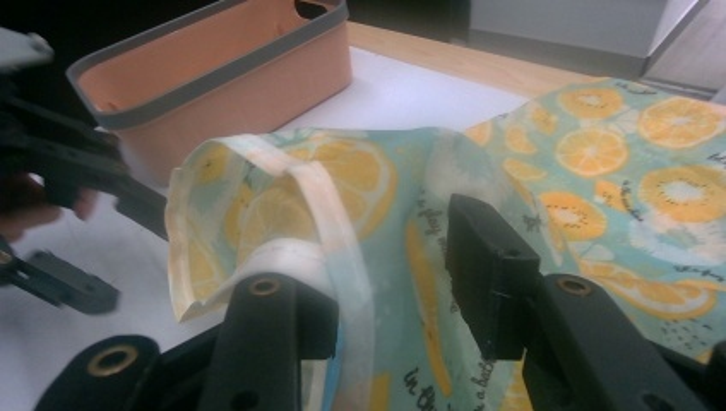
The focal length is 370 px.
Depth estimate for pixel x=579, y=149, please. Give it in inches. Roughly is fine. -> 11 inches
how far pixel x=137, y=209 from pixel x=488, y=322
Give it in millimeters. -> 222 millimeters
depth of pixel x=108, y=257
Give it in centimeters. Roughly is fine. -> 31 centimeters
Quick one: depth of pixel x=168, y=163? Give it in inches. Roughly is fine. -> 13 inches
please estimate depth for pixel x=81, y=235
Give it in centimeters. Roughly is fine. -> 33 centimeters
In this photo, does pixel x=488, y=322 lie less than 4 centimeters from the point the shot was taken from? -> no
